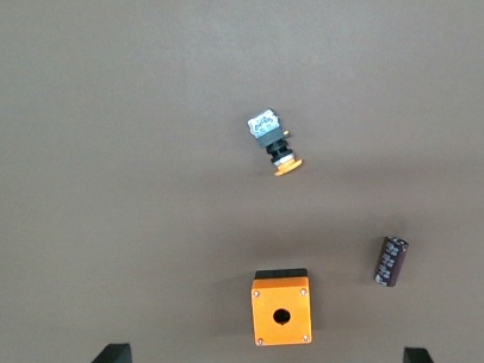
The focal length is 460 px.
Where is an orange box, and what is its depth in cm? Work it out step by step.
Pixel: (279, 290)
Opposite edges: (279, 270), (283, 344)
Span in the image = √((283 - 279)² + (344 - 270)²) = 74 px
Real span ≈ 9.4 cm
Distance from the camera = focal length · real span / span in the image = 460 · 9.4 / 74 = 58.4 cm
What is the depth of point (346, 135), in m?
0.594
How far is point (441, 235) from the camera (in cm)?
62.4
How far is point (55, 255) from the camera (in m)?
0.621
